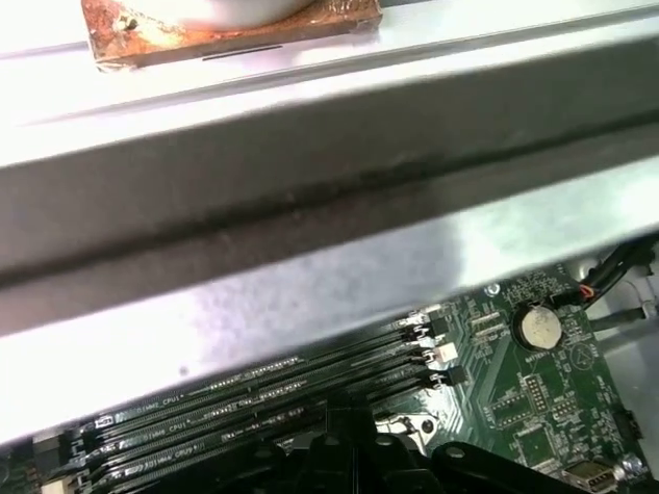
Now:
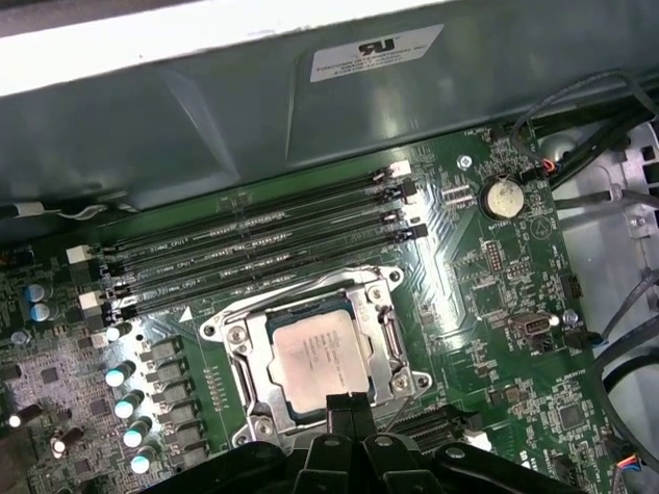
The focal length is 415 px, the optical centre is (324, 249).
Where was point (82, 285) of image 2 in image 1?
[48, 472]
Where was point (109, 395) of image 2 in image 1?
out of view
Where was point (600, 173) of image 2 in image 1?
[626, 287]
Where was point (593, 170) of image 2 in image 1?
[620, 285]
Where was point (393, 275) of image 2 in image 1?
[425, 424]
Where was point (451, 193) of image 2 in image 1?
[481, 323]
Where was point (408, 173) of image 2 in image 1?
[435, 309]
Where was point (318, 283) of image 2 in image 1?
hidden
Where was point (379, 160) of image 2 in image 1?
hidden
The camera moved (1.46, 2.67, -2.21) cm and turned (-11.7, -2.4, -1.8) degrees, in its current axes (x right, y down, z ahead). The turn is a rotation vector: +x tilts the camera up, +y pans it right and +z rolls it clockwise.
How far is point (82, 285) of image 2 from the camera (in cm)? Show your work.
Same point in image 1: (48, 472)
Lens distortion: small
Corrected for the turn = (48, 472) rotated by (11.7, 2.4, 1.8) degrees = (88, 361)
Parallax in y = 361 − 285 = 76 px
Pixels from centre = 361 − 249 = 112 px
Depth = (focal length × move down − pixels from centre × move ahead) / parallax = (415 × 2.67 − 112 × (-2.21)) / 76 = (1108.05 − (-247.52)) / 76 = 1355.57 / 76 = 17.8 cm
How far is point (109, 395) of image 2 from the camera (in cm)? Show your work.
Same point in image 1: out of view, so can't triangulate
Depth by eye ≈ 19.1 cm
